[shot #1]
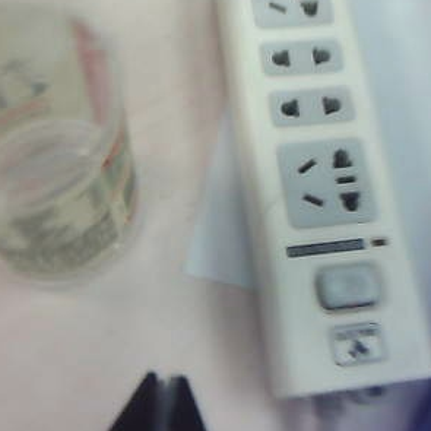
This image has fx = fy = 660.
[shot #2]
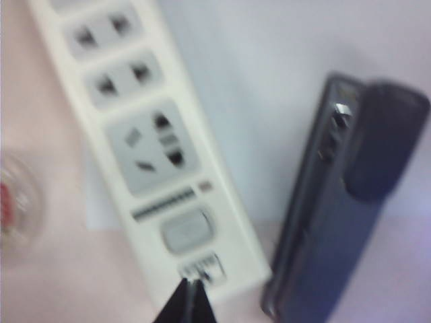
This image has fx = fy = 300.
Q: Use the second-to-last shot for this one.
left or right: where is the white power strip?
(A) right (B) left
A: A
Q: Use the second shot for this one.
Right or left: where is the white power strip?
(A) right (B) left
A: B
